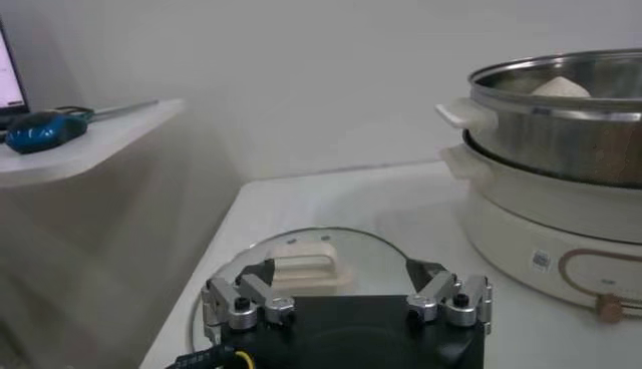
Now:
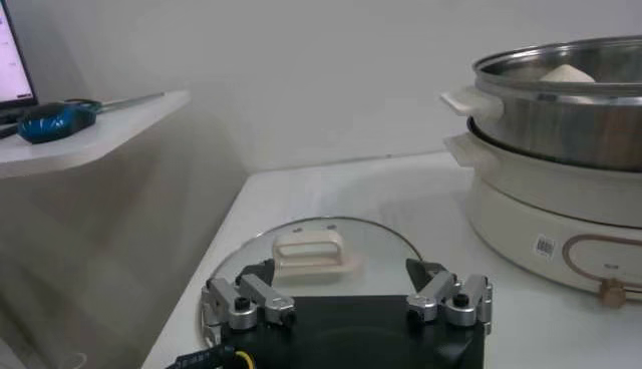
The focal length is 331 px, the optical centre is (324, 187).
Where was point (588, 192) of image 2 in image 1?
[584, 206]
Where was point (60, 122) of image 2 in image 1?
[50, 132]
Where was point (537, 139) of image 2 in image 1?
[532, 153]
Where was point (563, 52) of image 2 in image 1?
[557, 64]
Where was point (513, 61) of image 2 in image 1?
[508, 72]
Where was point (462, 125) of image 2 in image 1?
[458, 137]
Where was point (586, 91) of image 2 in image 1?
[580, 106]
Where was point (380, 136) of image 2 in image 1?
[376, 146]
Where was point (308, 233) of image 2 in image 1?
[302, 244]
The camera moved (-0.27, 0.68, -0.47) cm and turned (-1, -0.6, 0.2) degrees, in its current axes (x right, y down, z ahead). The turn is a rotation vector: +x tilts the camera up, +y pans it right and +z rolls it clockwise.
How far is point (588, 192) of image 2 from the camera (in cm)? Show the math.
In image 1: (584, 206)
Lens distortion: small
Corrected for the turn = (584, 206) rotated by (1, 0.6, -0.2) degrees = (589, 199)
Parallax in y = 199 − 192 = 7 px, too small to triangulate
Depth ≈ 29.2 cm
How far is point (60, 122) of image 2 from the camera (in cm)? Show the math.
In image 1: (50, 132)
Lens distortion: small
Corrected for the turn = (50, 132) rotated by (1, 0.6, -0.2) degrees = (55, 127)
Parallax in x = 55 − 60 = -5 px, too small to triangulate
Depth ≈ 36.8 cm
